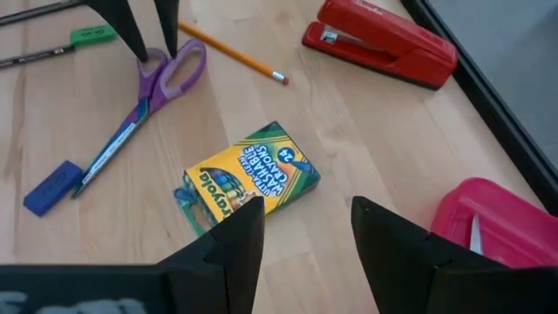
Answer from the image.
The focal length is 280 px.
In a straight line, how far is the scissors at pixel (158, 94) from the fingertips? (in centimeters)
25.6 centimeters.
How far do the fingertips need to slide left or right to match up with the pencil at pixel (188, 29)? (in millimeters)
Left: 126 millimeters.
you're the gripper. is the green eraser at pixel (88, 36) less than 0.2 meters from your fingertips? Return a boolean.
False
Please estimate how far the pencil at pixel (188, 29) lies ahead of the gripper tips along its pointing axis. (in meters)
0.286 meters.
